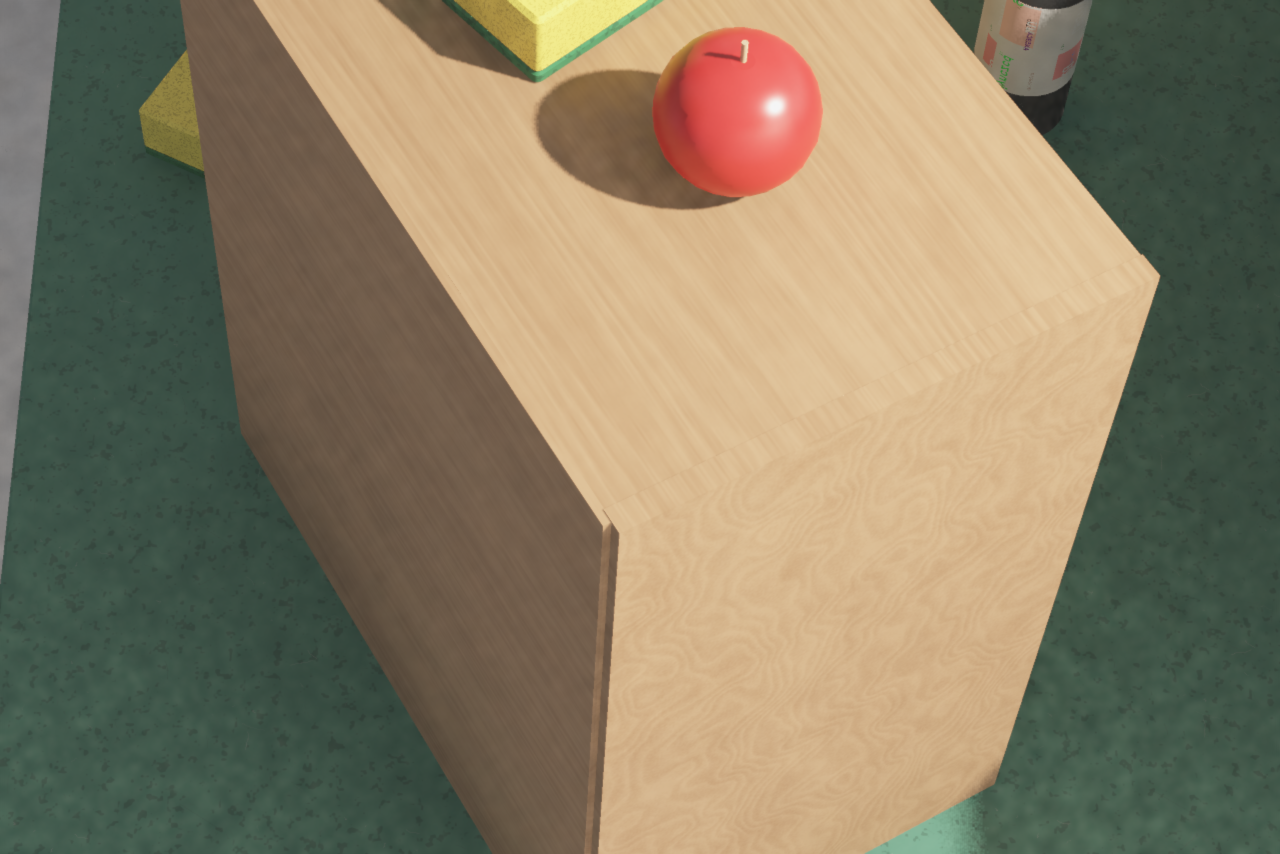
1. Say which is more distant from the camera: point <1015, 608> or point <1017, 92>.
point <1017, 92>
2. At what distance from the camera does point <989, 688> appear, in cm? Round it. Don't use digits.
one hundred thirty-three centimetres
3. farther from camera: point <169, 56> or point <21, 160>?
point <21, 160>
